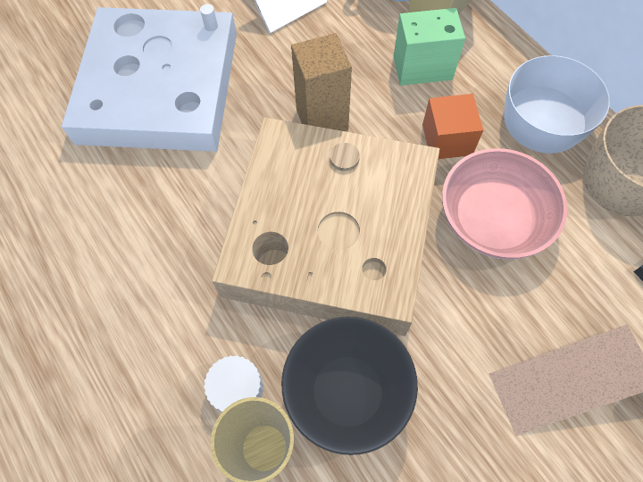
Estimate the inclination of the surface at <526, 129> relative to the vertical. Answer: Roughly 7 degrees
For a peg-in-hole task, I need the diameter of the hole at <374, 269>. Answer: Roughly 2.5 centimetres
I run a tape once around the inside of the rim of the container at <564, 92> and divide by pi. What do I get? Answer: Roughly 11.5 centimetres
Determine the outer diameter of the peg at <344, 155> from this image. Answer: Roughly 3.3 centimetres
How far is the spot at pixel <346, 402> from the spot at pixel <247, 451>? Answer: Roughly 10.9 centimetres
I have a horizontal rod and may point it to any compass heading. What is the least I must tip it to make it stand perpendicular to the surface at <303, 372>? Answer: Roughly 35 degrees
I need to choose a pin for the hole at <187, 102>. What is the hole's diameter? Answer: Roughly 3.1 centimetres
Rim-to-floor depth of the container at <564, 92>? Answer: Roughly 4.8 centimetres
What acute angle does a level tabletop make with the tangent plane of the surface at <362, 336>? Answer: Roughly 60 degrees
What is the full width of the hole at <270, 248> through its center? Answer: Roughly 3.8 centimetres
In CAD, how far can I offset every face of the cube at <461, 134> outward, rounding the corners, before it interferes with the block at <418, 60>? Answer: Roughly 6.5 centimetres
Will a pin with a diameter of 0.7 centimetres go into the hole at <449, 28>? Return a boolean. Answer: True
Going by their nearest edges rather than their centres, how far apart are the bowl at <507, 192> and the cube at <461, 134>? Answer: Roughly 1.7 centimetres
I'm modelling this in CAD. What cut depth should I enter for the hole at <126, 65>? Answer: Roughly 1.5 centimetres
